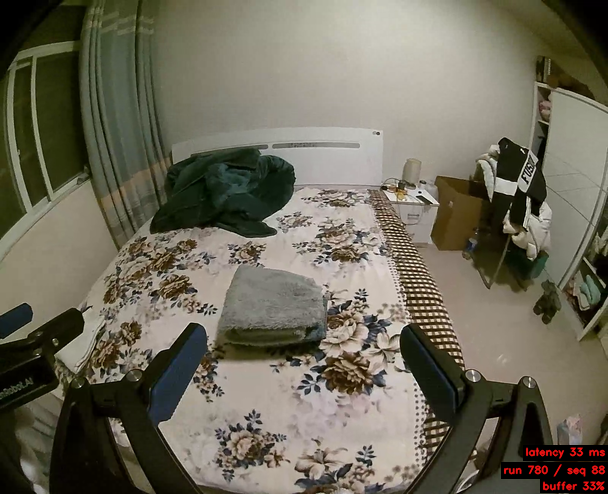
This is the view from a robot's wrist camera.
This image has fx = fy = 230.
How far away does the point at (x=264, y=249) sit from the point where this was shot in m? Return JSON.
{"result_m": 1.09}
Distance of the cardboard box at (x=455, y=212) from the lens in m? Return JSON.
{"result_m": 1.41}
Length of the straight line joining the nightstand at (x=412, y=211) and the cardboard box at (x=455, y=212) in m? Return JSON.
{"result_m": 0.34}
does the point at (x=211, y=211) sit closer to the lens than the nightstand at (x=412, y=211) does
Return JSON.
{"result": true}
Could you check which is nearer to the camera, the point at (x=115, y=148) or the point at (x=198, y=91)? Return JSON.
{"result": "point at (x=115, y=148)"}
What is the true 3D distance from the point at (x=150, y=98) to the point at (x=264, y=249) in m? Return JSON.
{"result_m": 1.52}
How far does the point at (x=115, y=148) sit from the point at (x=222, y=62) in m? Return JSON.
{"result_m": 0.94}
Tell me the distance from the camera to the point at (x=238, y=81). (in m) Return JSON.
{"result_m": 1.27}
